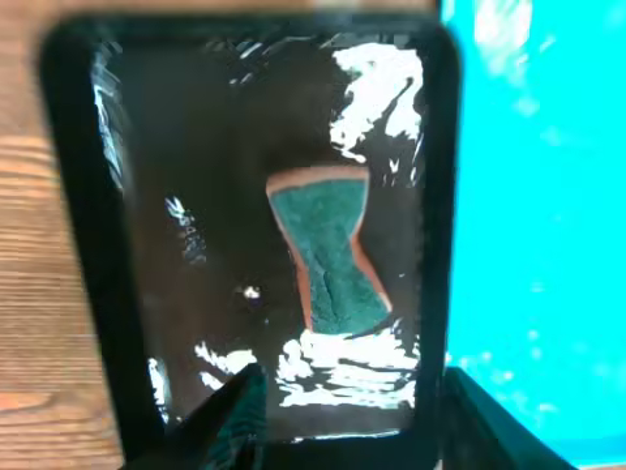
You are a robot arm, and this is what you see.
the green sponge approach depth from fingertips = 13.1 centimetres.
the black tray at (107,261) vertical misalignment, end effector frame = Down 4.5 centimetres.
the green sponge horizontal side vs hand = Left.
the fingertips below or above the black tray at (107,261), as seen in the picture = Below.
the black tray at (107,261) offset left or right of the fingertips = Left 13.8 centimetres.
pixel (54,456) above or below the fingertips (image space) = Below.
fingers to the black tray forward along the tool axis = 13.5 centimetres.
